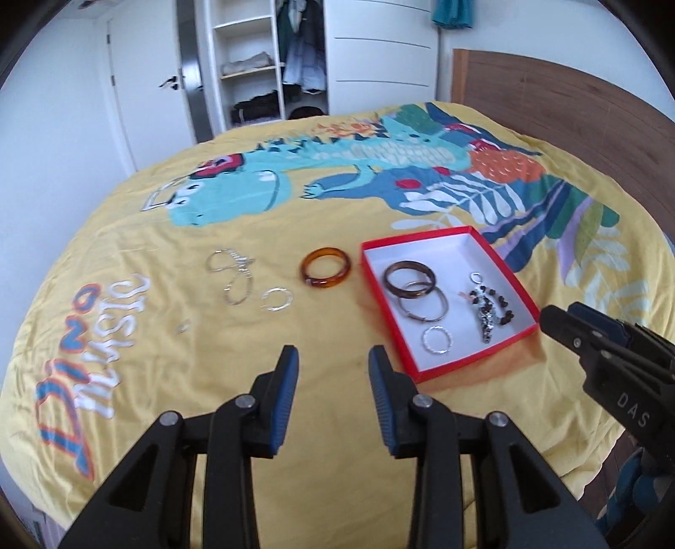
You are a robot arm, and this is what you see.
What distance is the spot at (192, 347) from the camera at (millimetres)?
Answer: about 300 millimetres
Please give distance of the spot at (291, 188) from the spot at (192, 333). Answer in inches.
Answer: about 15.5 inches
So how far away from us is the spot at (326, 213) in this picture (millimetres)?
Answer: about 482 millimetres
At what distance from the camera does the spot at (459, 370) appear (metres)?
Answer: about 0.262 metres
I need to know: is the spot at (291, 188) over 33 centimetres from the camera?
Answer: yes
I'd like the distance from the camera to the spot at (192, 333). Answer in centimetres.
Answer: about 31.4 centimetres
